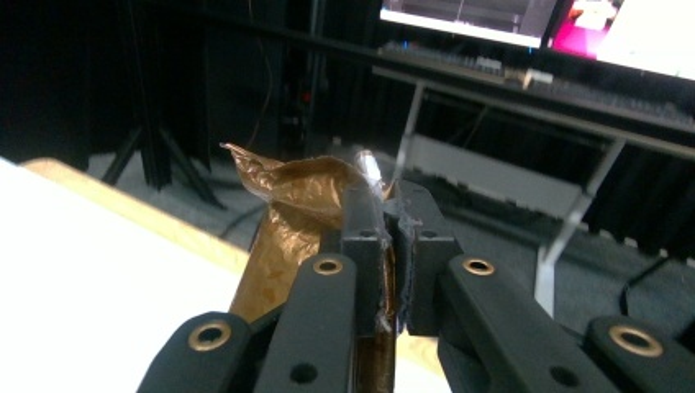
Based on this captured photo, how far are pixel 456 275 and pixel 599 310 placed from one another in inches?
68.89

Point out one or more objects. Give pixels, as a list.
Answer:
- foil (299, 203)

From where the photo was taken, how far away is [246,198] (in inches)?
65.90

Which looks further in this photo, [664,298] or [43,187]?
[664,298]

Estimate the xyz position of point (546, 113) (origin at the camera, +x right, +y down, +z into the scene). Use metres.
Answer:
(0.479, -0.197, 0.849)

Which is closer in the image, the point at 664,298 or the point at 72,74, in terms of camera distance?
the point at 72,74

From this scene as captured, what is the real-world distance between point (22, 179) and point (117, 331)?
1.141ft

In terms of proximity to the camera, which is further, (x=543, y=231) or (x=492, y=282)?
(x=543, y=231)

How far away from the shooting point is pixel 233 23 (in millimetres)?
1109

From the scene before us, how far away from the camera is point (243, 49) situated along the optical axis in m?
1.365

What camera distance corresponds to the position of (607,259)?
5.722 feet

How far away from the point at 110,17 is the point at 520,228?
2021 mm

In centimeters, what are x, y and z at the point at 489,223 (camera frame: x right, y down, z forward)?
(73.9, 14.3, 184.5)

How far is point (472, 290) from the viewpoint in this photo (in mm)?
63

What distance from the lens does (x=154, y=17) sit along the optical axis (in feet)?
4.274

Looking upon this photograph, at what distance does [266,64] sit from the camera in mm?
1392

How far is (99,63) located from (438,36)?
51.85 inches

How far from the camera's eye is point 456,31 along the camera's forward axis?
4.493 ft
